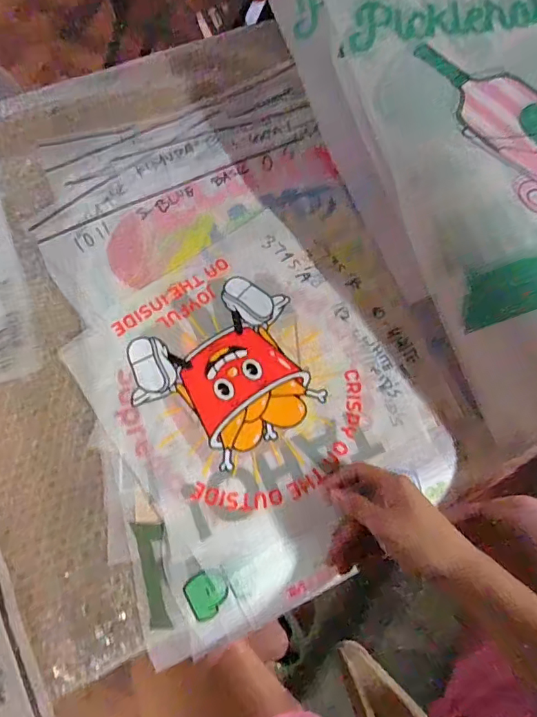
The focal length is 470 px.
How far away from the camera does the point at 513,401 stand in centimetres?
44.2

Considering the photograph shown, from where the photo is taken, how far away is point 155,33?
3.827 feet

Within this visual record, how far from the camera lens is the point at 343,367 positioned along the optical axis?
0.48 m

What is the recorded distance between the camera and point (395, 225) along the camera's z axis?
477mm

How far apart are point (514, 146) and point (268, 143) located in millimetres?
279

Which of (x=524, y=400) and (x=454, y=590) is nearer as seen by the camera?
(x=454, y=590)

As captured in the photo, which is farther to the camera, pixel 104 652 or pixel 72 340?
pixel 72 340

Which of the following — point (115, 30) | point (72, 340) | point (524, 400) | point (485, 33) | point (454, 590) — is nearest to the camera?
point (454, 590)

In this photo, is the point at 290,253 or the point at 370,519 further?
the point at 290,253

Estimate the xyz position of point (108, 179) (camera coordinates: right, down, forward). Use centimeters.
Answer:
(-18.8, -21.0, 55.6)

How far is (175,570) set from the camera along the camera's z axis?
0.41m

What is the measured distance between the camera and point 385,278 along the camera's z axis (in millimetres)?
491

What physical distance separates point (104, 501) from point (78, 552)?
0.05 meters

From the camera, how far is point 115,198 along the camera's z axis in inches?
21.53

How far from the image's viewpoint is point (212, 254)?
519mm

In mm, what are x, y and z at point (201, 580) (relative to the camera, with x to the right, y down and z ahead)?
(-58, 190, 406)

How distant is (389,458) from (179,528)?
0.20m

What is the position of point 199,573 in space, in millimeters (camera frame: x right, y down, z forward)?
(-60, 185, 407)

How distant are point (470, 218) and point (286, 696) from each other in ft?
1.81

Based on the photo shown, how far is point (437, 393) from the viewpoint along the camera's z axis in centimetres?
47.7

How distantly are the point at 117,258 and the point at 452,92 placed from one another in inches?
15.37

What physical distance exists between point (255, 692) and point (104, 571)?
26.0 centimetres

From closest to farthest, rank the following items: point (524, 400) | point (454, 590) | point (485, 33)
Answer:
point (454, 590)
point (524, 400)
point (485, 33)
